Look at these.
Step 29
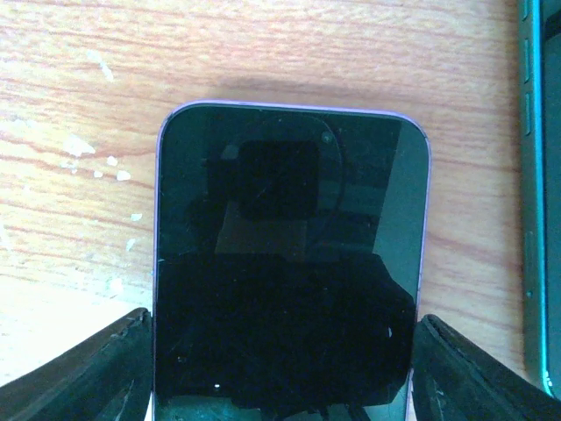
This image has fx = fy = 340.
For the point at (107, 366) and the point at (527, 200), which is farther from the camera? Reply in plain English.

The farther one is the point at (527, 200).

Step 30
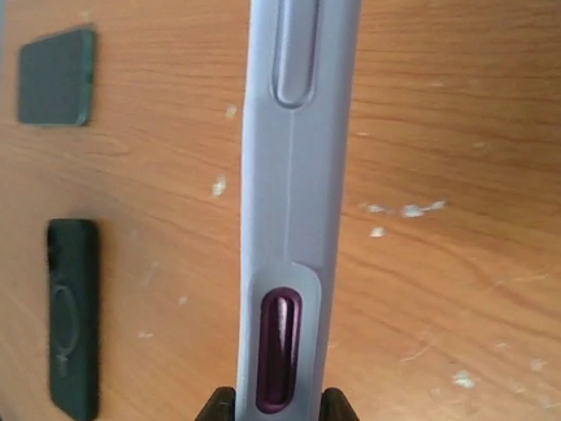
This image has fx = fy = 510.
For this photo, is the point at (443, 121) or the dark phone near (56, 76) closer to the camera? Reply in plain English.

That's the point at (443, 121).

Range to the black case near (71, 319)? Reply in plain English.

Depth: 36.8cm.

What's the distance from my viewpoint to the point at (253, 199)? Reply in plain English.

Roughly 6.3cm.

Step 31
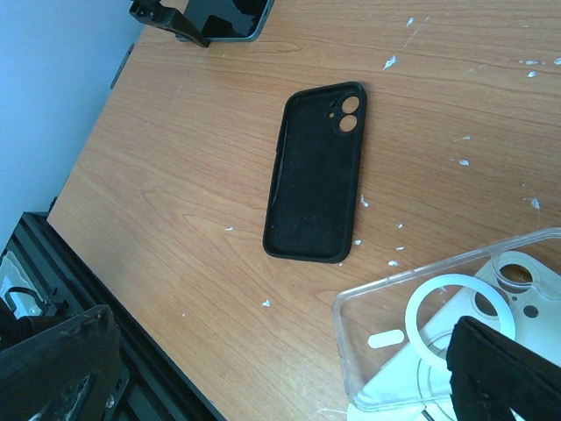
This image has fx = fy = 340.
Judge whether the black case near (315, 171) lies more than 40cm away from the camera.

no

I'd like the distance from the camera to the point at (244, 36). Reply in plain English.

Maybe 38.5cm.

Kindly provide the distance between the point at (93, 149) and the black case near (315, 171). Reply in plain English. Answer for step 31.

About 37.8cm apart.

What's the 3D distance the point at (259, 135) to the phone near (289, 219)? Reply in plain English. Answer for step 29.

~2.3cm

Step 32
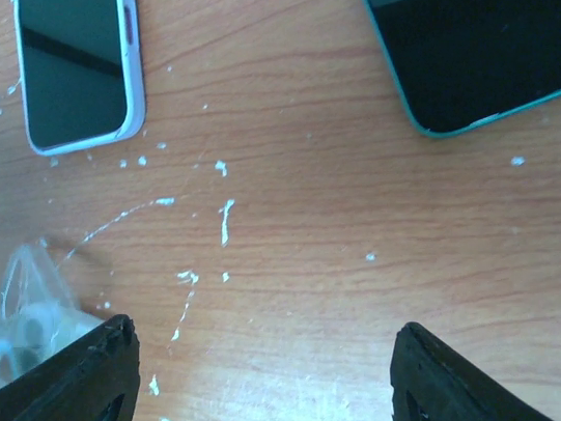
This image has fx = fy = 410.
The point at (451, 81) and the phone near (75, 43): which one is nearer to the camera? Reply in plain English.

It looks like the point at (451, 81) is nearer.

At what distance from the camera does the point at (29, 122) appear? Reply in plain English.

Close to 21.1cm.

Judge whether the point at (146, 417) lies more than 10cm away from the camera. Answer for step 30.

yes

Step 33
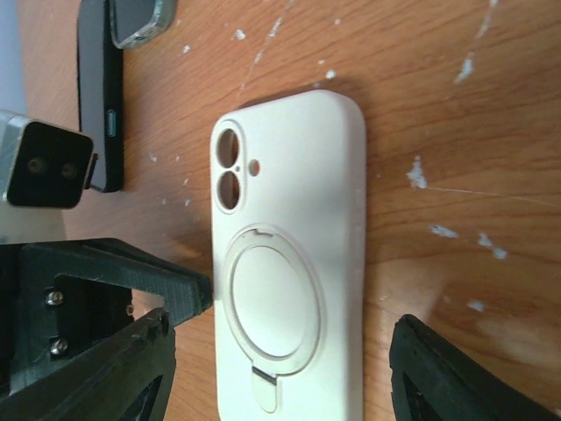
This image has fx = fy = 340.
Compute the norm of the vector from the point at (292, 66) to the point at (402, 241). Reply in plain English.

They're about 7.7cm apart.

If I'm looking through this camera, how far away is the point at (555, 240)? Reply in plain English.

It's roughly 7.7cm from the lens.

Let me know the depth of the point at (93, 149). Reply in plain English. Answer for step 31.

Roughly 50.4cm.

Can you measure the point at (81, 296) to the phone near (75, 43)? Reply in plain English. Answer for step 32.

13.3cm

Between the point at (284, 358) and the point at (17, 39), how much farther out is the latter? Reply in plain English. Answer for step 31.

It's 22.3cm farther away.

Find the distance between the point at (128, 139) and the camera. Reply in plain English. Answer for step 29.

I'd say 10.2cm.

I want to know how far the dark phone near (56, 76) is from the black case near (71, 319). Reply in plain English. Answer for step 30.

The distance is about 19.4cm.

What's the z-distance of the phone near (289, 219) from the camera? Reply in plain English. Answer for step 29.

Its depth is about 8.8cm.

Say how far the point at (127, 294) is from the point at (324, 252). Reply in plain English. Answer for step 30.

Estimated: 29.4cm.

